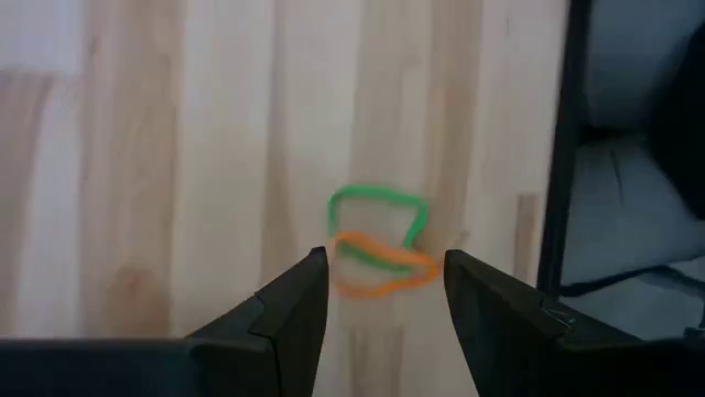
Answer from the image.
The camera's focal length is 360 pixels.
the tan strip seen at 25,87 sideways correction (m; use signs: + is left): 0.160
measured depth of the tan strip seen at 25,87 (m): 0.161
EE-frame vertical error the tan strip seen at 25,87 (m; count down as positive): -0.049
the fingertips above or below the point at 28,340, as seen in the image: above
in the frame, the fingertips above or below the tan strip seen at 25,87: below
